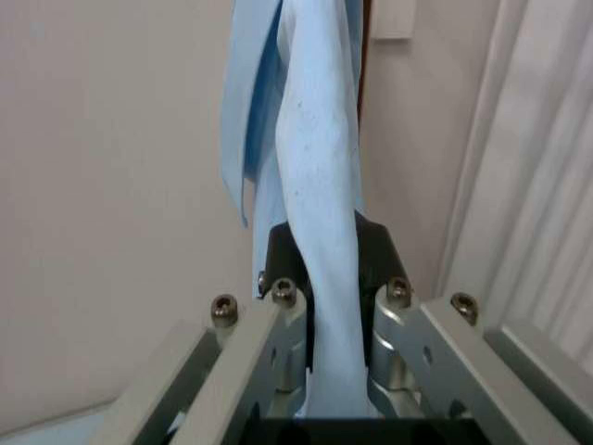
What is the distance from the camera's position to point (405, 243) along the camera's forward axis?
76.9 cm

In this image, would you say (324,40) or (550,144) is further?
(550,144)

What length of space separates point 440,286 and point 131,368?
80.7cm

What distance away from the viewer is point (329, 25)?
0.11 meters

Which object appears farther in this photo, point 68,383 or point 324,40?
point 68,383

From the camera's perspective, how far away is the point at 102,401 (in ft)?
2.21

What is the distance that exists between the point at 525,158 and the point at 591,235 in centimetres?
15.5

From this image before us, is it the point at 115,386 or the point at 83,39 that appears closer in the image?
the point at 83,39

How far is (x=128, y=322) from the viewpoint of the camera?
0.62 meters

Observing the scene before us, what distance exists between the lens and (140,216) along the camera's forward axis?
556mm

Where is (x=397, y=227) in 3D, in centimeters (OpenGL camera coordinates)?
(25.5, -0.6, -74.3)

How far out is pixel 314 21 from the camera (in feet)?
0.35

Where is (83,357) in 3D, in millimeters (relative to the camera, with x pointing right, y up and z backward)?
(-443, -210, -626)

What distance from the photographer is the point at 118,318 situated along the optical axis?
0.61 meters

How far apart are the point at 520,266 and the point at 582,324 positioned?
122 millimetres

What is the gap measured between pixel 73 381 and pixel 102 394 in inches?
2.45

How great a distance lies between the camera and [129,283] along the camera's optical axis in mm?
594

